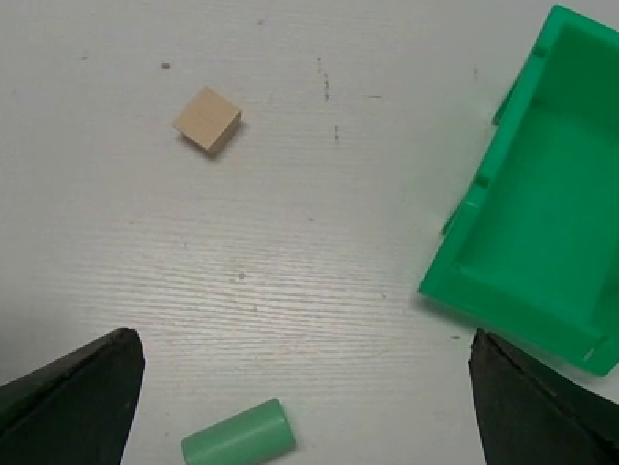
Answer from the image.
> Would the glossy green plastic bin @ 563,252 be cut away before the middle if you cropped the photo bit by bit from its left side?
No
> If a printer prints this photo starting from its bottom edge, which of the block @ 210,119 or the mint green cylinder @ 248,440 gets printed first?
The mint green cylinder
